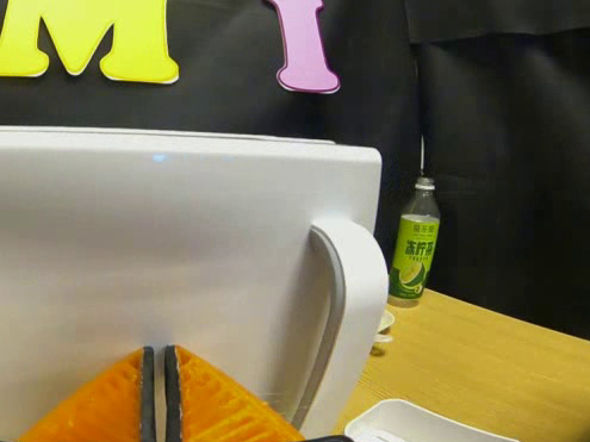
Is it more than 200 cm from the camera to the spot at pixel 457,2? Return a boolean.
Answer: false
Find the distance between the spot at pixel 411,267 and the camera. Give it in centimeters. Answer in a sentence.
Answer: In camera coordinates, the spot at pixel 411,267 has a depth of 54.2 cm.
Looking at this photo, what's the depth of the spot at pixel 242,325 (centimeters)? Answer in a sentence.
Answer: Relative to the camera, the spot at pixel 242,325 sits at a depth of 17.3 cm.
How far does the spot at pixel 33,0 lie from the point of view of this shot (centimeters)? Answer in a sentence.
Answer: Relative to the camera, the spot at pixel 33,0 sits at a depth of 41.2 cm.
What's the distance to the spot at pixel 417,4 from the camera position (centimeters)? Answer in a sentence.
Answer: The camera's distance to the spot at pixel 417,4 comes out to 97.0 cm.
